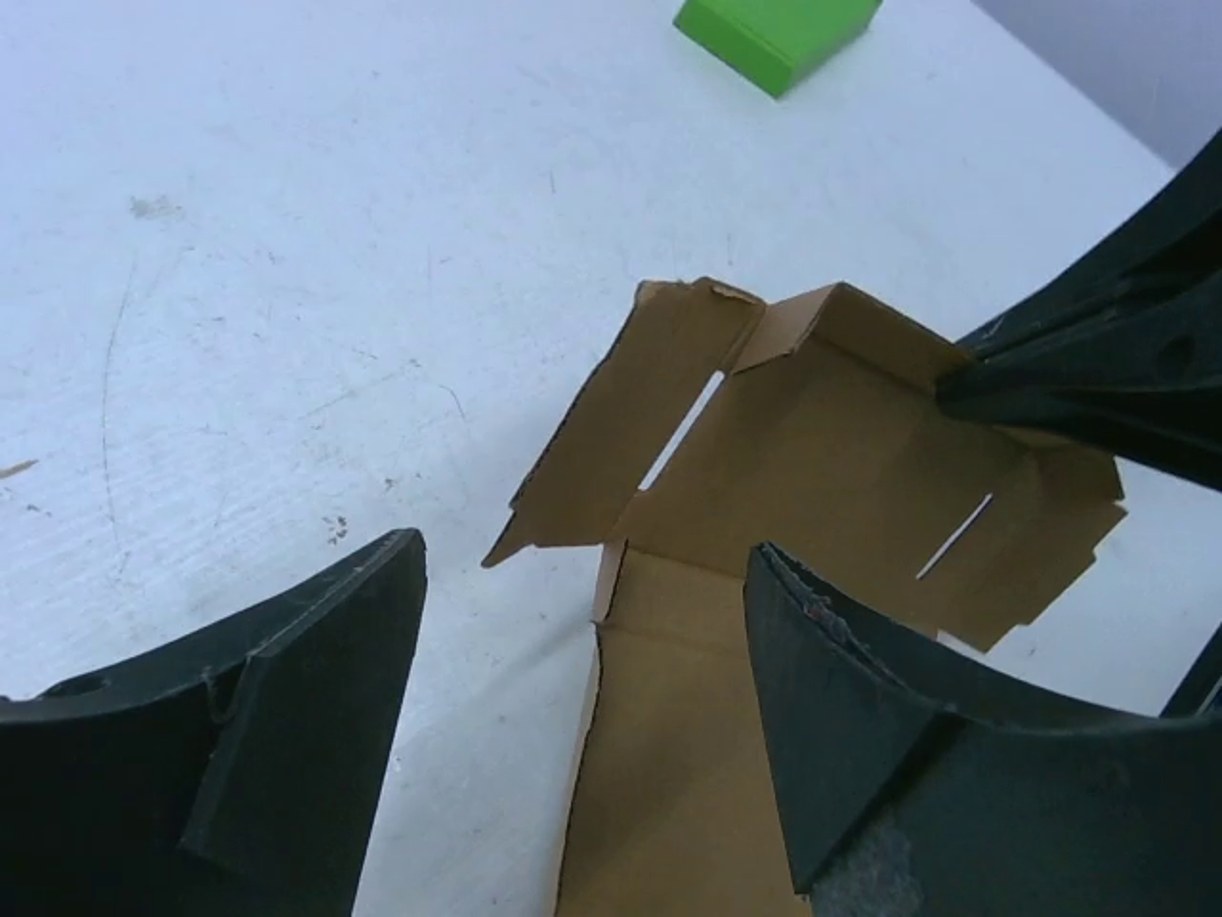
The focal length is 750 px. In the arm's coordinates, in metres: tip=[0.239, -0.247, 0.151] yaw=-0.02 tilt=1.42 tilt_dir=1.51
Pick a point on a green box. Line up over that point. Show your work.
Green box: pixel (774, 39)
Where the gripper would land: (502, 704)
Gap right in the image ≈ 0.130 m
Gap up in the image ≈ 0.403 m
Image right, in the arm's axes = (cos(yaw), sin(yaw)) = (cos(-0.02), sin(-0.02)) = (1.000, -0.020)
Image up, in the arm's axes = (-sin(yaw), cos(yaw)) = (0.020, 1.000)
Move = gap right × image right + gap up × image up = 0.130 × (1.000, -0.020) + 0.403 × (0.020, 1.000) = (0.138, 0.400) m
New position = tip + move = (0.239, -0.247) + (0.138, 0.400) = (0.377, 0.153) m
Distance to move = √(0.138² + 0.400²) = 0.423 m
Lined up already (within 0.02 m)? 0.423 ≥ 0.02, so no
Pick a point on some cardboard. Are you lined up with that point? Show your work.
Cardboard: pixel (821, 449)
Where the gripper would land: (502, 704)
Gap right in the image ≈ 0.078 m
Gap up in the image ≈ 0.057 m
Image right, in the arm's axes = (cos(yaw), sin(yaw)) = (cos(-0.02), sin(-0.02)) = (1.000, -0.020)
Image up, in the arm's axes = (-sin(yaw), cos(yaw)) = (0.020, 1.000)
Move = gap right × image right + gap up × image up = 0.078 × (1.000, -0.020) + 0.057 × (0.020, 1.000) = (0.079, 0.055) m
New position = tip + move = (0.239, -0.247) + (0.079, 0.055) = (0.318, -0.192) m
Distance to move = √(0.079² + 0.055²) = 0.096 m
Lined up (within 0.02 m)? 0.096 ≥ 0.02, so no
